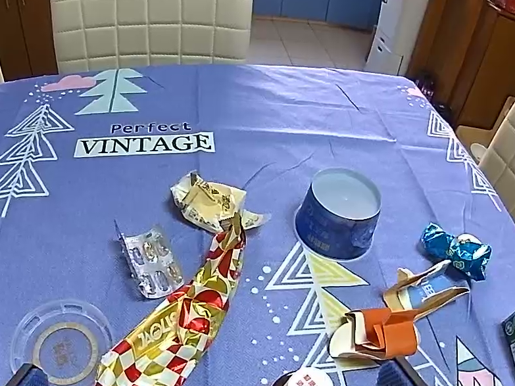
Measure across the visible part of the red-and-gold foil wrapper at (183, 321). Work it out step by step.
True size: about 5.0 cm
Opposite edges: (162, 302), (209, 345)
Size in pixels = sqrt((209 - 162)^2 + (345 - 302)^2) = 64 px
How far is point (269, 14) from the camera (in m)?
2.759
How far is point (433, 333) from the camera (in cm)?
32.6
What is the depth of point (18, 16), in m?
1.197
